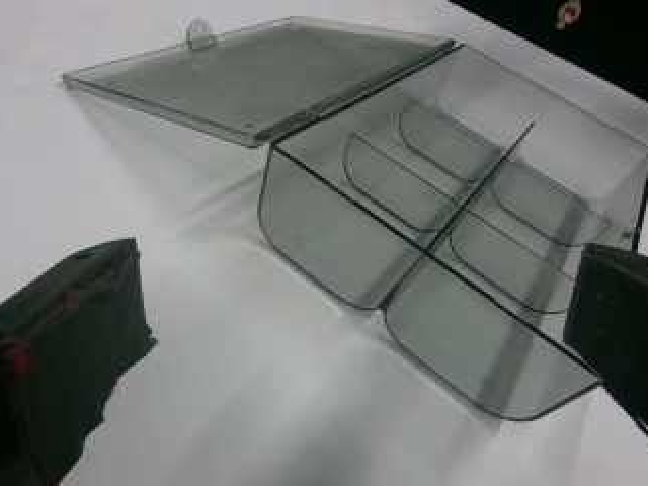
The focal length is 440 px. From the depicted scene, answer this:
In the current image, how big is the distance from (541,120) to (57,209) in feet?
0.842

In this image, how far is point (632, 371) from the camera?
0.075m

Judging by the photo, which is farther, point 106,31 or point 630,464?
point 106,31

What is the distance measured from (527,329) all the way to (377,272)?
0.048 metres

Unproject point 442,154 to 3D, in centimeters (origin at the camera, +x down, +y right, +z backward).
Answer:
(-5.1, 6.9, -25.7)

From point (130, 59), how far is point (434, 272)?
0.206m

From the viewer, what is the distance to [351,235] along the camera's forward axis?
146mm

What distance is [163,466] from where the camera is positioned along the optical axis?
11.6 cm

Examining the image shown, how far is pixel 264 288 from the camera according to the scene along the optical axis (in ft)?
0.534

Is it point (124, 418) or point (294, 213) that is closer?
point (124, 418)

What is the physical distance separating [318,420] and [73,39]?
0.782ft

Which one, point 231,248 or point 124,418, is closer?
point 124,418

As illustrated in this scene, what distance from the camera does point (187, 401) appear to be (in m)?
0.129

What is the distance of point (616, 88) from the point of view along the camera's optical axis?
439 millimetres

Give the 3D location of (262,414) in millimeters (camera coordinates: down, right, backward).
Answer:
(52, -19, -133)

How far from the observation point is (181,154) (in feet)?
0.653

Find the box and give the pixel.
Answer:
[450,203]

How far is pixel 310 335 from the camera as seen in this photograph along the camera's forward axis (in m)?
0.155
